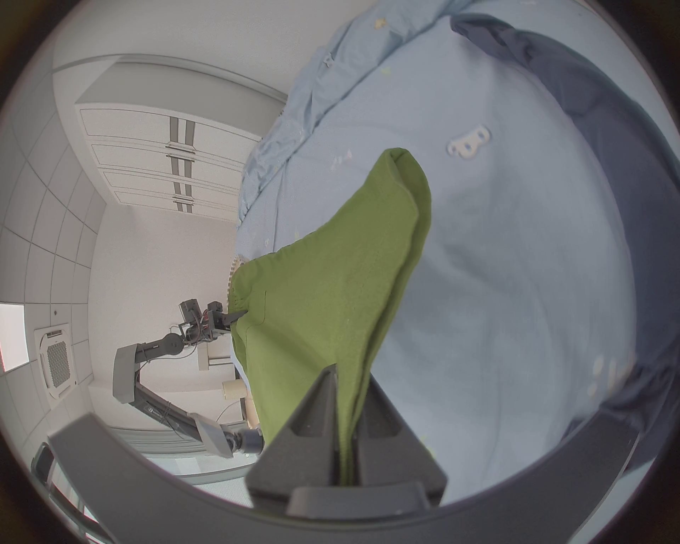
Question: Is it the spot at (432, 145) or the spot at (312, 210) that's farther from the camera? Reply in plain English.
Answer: Probably the spot at (312, 210).

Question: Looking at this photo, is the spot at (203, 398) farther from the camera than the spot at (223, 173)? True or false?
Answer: true

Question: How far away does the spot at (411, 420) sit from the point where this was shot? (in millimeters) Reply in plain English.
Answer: The depth is 165 mm.

